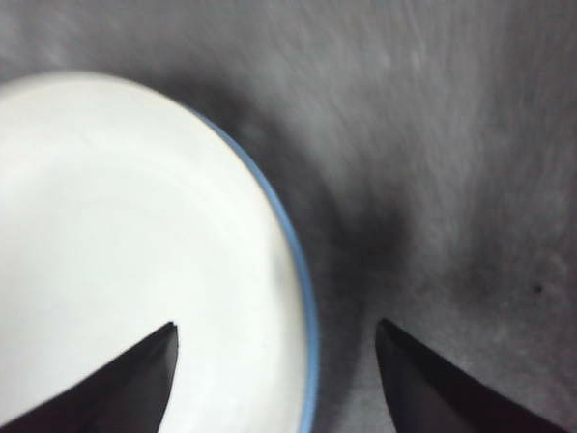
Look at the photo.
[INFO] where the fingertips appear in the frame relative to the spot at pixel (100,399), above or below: above
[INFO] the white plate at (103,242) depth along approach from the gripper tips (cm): 7.8
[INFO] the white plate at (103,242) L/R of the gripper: left
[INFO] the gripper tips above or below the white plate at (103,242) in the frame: below
